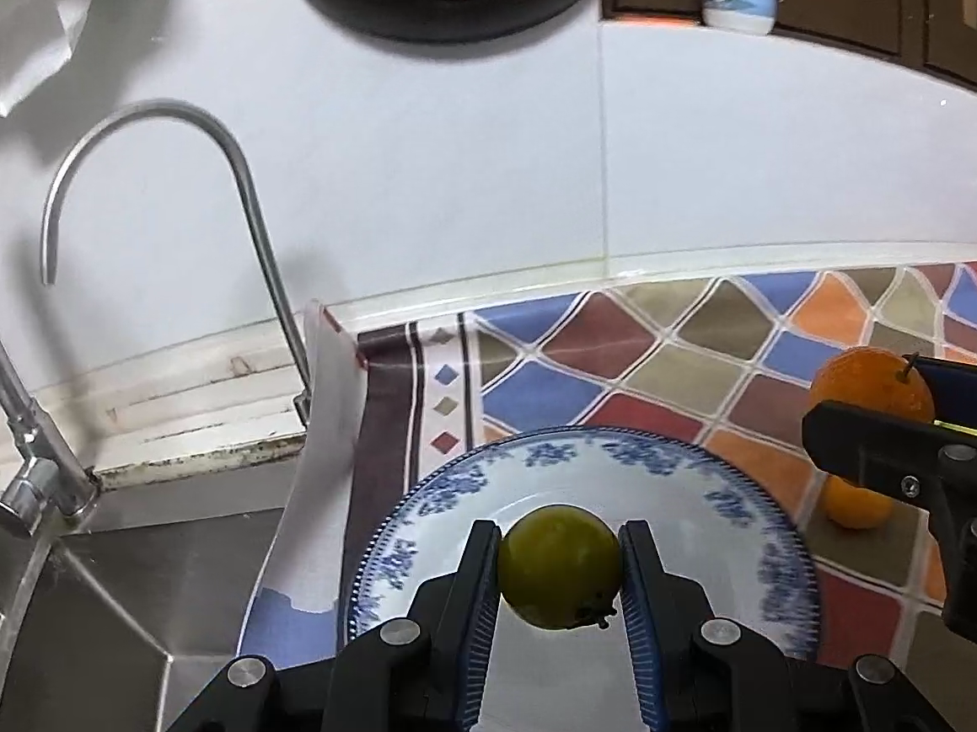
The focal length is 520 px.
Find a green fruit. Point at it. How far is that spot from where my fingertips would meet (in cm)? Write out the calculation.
Where the fingertips would meet: at (557, 538), depth ≈ 13.1 cm
Green fruit: at (559, 575), depth ≈ 10.2 cm
Ahead = object depth − fingertip depth = 10.2 − 13.1 = -2.9 cm
Right of the fingertips ≈ 0.1 cm
Down from the fingertips ≈ 0.0 cm
Straight-line distance = √(ahead² + right² + down²) = √((-2.9)² + 0.1² + 0.0²) = 2.9 cm
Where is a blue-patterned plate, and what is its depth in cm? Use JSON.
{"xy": [743, 506], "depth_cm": 25.4}
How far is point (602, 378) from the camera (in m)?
0.370
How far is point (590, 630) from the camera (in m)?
0.214
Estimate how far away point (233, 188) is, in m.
0.292
